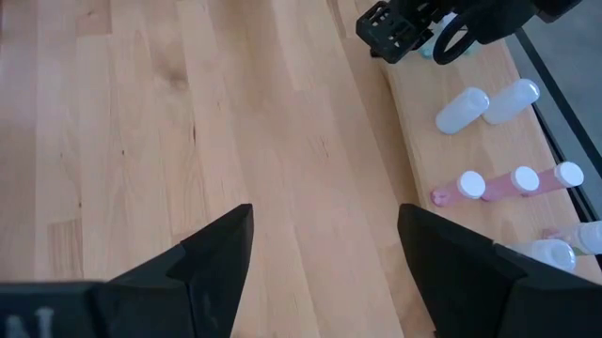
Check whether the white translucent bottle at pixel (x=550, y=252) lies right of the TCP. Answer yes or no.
yes
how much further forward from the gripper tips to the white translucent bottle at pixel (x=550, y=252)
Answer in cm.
15.0 centimeters
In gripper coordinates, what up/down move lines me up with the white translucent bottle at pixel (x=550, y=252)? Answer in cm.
12.3 centimeters down
